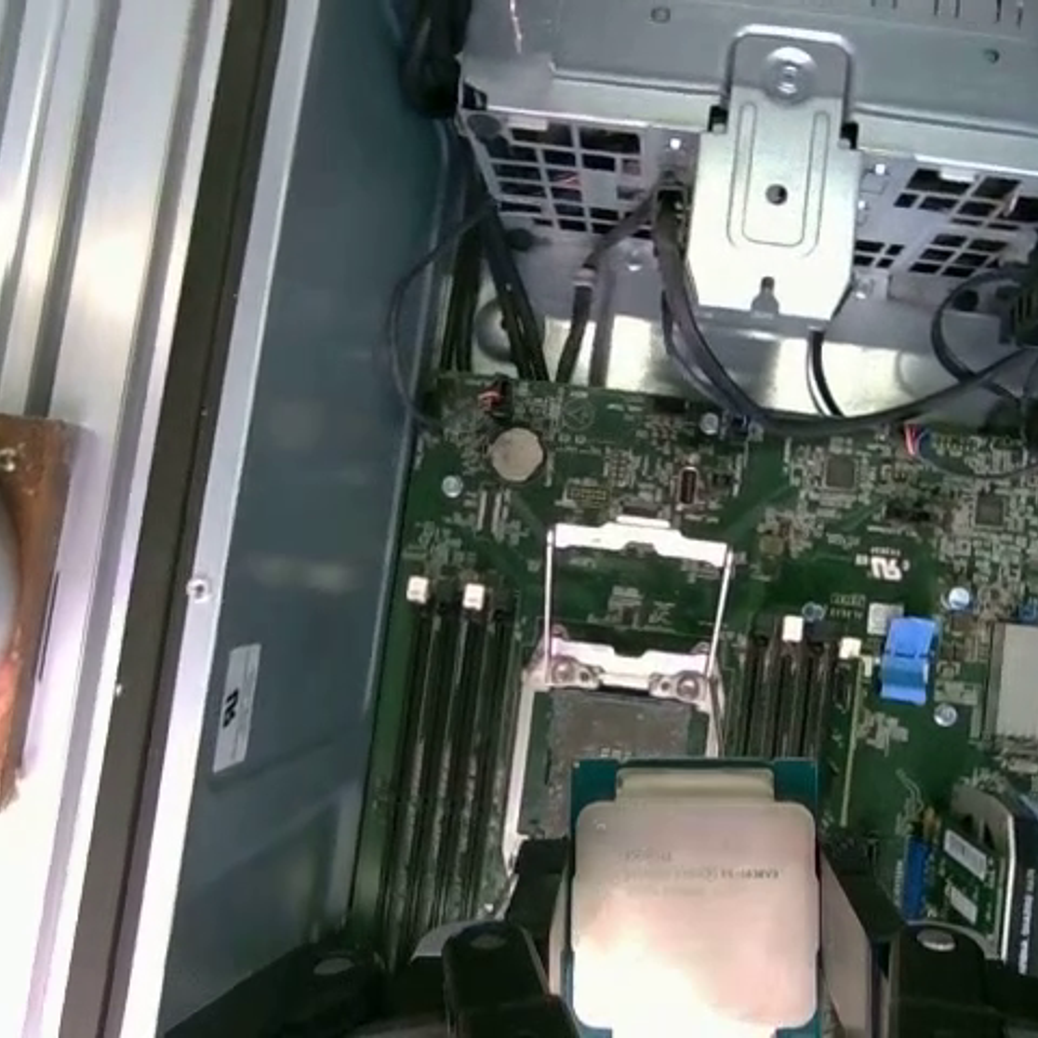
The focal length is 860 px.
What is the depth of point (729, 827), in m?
0.149
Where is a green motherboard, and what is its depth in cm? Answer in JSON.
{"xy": [641, 578], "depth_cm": 32.4}
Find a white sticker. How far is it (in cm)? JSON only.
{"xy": [243, 669], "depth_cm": 21.2}
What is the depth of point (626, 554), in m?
0.324
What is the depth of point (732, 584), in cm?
32.4
